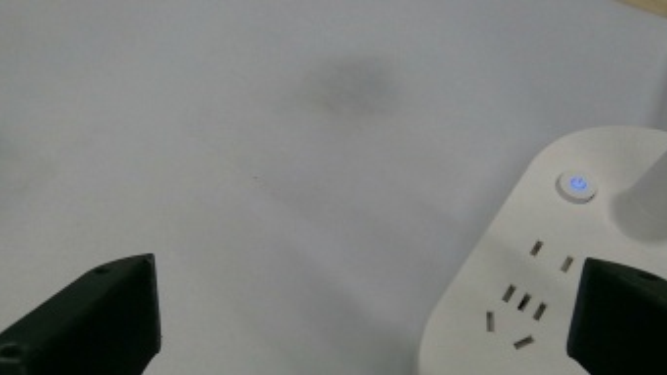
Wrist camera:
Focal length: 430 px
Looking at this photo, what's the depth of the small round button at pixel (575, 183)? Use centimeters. 18.4 centimeters
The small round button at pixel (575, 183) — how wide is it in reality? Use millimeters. 16 millimeters
